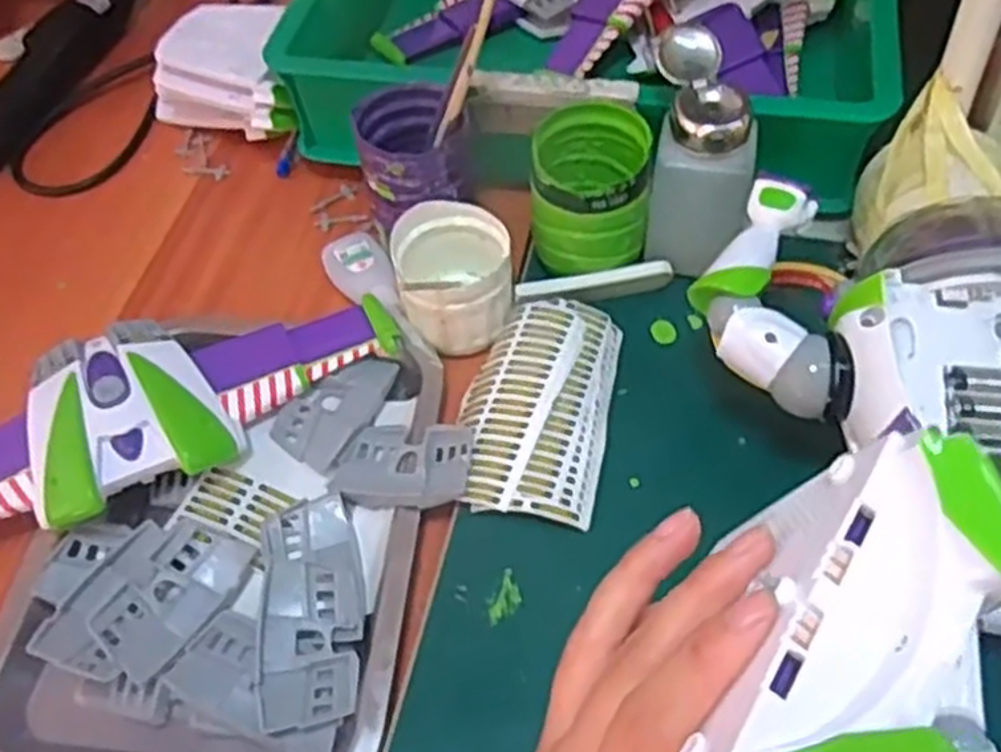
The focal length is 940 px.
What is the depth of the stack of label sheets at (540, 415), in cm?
48.3
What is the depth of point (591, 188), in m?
0.487
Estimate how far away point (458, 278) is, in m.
0.492
